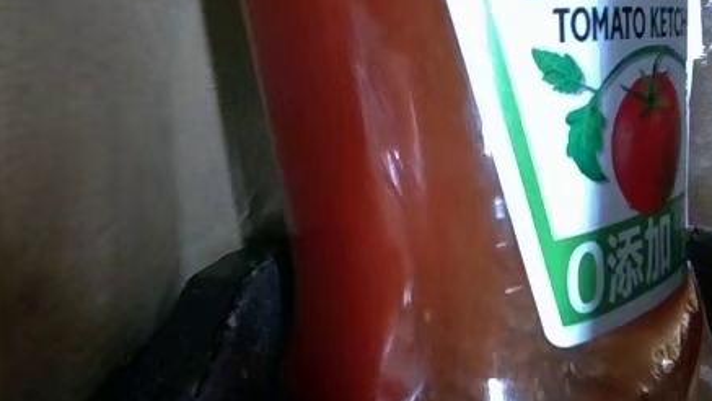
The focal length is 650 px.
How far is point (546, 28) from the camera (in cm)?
7.0
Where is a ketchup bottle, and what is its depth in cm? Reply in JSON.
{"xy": [473, 132], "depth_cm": 7.1}
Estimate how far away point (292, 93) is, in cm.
7.6
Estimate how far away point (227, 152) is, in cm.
9.0
